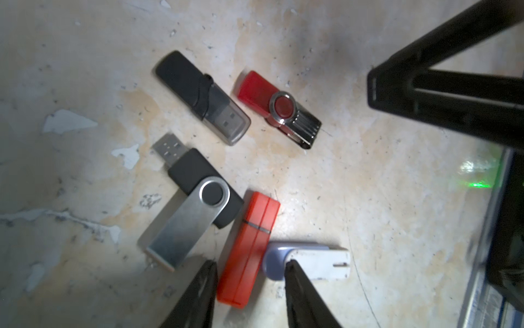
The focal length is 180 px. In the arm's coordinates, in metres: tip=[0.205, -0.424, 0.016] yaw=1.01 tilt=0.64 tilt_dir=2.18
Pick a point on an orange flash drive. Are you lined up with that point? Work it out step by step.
Orange flash drive: pixel (249, 249)
Spot straight below the gripper: (255, 268)
Gap right in the image ≈ -0.004 m
Gap up in the image ≈ 0.010 m
Image right, in the arm's axes = (cos(yaw), sin(yaw)) = (cos(1.01), sin(1.01)) = (0.532, 0.847)
Image up, in the arm's axes = (-sin(yaw), cos(yaw)) = (-0.847, 0.532)
Move = gap right × image right + gap up × image up = -0.004 × (0.532, 0.847) + 0.010 × (-0.847, 0.532) = (-0.011, 0.002) m
Target = tip + move = (0.205, -0.424) + (-0.011, 0.002) = (0.194, -0.422) m
Length of the move = √((-0.011)² + 0.002²) = 0.011 m
Lined up (within 0.02 m)? 0.011 < 0.02, so yes
